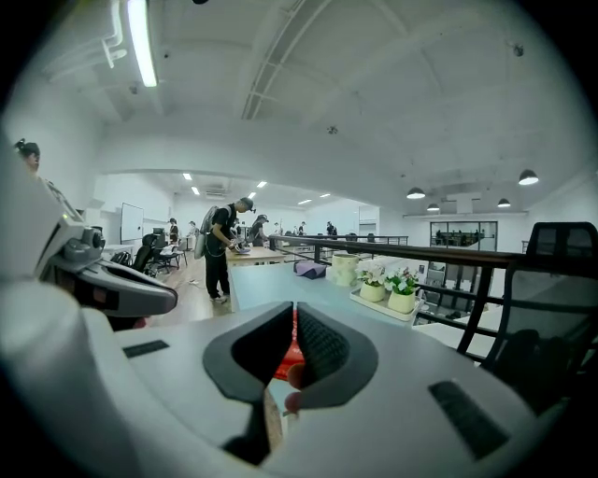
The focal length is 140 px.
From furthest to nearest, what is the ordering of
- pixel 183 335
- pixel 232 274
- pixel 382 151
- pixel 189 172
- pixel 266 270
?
1. pixel 382 151
2. pixel 189 172
3. pixel 266 270
4. pixel 232 274
5. pixel 183 335

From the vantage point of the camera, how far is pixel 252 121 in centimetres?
230.1

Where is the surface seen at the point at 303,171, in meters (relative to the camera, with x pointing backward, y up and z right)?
(-2.935, 1.397, 0.120)

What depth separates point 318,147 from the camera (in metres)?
2.968

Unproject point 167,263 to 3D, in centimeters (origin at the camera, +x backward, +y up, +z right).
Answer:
(-304.4, -80.4, -360.2)

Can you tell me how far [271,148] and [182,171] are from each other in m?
1.715

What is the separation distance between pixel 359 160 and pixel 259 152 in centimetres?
270.8

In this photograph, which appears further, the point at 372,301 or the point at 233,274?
the point at 233,274

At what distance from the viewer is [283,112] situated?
2307mm

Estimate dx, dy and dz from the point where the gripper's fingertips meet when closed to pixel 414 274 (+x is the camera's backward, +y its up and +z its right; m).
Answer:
(-0.349, -0.107, 0.471)

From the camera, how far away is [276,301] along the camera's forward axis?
0.636 meters

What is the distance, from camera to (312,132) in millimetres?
2872

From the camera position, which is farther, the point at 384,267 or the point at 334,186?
the point at 334,186

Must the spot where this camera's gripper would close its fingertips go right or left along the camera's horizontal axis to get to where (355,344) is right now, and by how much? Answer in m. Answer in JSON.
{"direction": "right", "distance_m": 0.031}

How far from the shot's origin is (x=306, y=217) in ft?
18.801

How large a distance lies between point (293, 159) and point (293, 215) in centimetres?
304.5

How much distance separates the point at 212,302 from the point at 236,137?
289.5 centimetres

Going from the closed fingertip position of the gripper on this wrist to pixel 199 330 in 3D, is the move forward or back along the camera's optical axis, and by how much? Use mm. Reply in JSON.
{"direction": "back", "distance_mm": 56}

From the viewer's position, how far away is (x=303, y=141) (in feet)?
9.221

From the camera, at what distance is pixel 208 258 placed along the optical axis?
6.313 feet

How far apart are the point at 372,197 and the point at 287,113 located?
3.302 meters

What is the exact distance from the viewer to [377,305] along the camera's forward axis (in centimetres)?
52.3

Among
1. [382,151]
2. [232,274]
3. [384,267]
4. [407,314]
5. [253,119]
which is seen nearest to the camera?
[407,314]

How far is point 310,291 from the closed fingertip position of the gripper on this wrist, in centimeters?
71.1

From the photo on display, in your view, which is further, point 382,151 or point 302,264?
point 382,151

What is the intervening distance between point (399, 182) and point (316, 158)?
3.305 m

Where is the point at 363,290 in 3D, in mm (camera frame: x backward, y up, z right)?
(-632, -277, 322)
